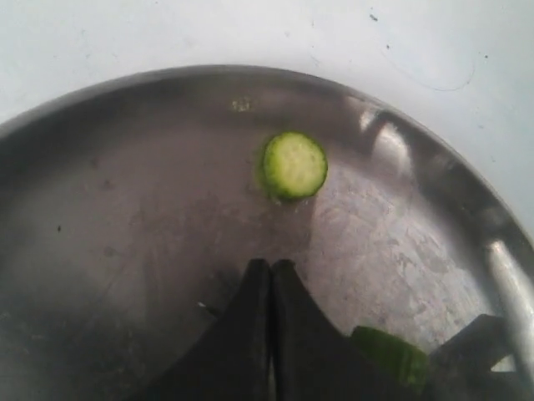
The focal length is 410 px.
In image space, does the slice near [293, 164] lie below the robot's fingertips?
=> no
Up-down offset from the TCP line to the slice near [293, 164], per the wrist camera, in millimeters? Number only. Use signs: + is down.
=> -28
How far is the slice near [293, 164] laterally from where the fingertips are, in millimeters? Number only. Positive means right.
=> +8
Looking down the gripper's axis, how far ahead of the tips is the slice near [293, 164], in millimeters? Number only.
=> 34
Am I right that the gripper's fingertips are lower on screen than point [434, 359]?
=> no
